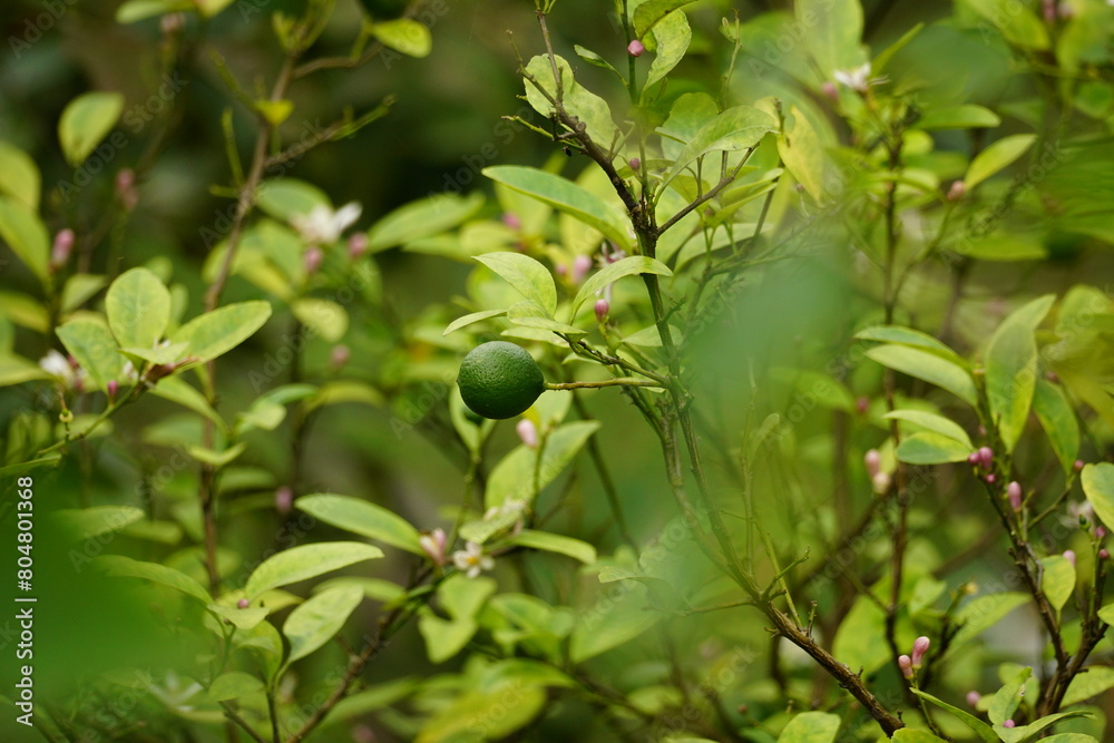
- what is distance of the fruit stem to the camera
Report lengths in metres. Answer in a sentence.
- The fruit stem sits 0.565 metres from the camera.
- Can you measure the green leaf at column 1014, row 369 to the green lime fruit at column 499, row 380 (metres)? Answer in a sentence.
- From the green leaf at column 1014, row 369 to the green lime fruit at column 499, row 380 it is 0.273 metres.
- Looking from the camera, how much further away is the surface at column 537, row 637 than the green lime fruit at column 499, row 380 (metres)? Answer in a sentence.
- Seen from the camera, the surface at column 537, row 637 lies further off than the green lime fruit at column 499, row 380 by about 0.226 metres.
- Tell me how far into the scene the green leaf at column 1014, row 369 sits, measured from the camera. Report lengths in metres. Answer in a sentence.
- The distance between the lens and the green leaf at column 1014, row 369 is 0.695 metres.
